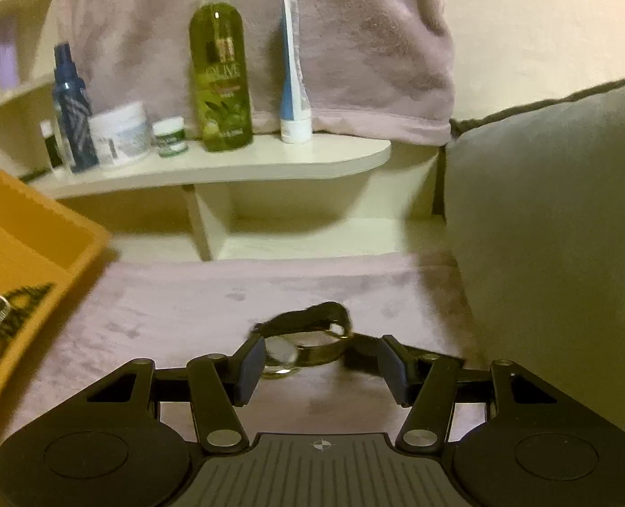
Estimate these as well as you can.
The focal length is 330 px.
What is the Euclidean distance between the cream shelf @ (233, 159) and point (573, 215) in cm? Answer in a sentence.
Answer:
I'd say 24.2 centimetres.
Depth reading at the pink cloth @ (188, 310) in cm? Answer in a sentence.
Answer:
It's roughly 25.4 centimetres from the lens.
grey cushion visible? (yes/no)
Answer:
Yes.
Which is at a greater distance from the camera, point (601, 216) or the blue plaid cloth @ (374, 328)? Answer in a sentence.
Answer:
I don't see any blue plaid cloth in this image.
